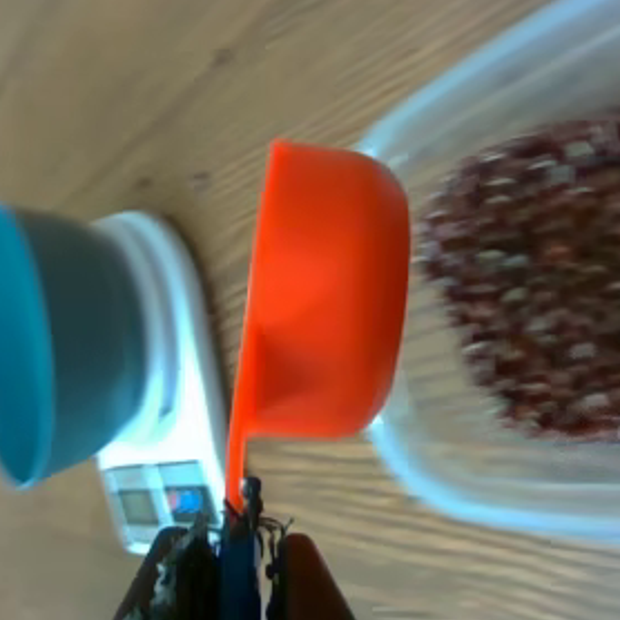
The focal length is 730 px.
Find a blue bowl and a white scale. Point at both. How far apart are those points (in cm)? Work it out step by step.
Blue bowl: at (54, 340), depth ≈ 35.4 cm
White scale: at (163, 460), depth ≈ 43.9 cm
Gap in the image plane ≈ 8.8 cm
Depth gap = 43.9 − 35.4 = 8.5 cm
Straight-line distance = √(gap in the image plane² + depth gap²) = √(8.8² + 8.5²) = 12.2 cm
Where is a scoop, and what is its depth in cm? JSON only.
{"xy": [326, 288], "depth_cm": 13.0}
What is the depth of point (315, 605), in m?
0.071
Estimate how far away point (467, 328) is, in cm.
22.7
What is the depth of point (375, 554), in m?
0.326
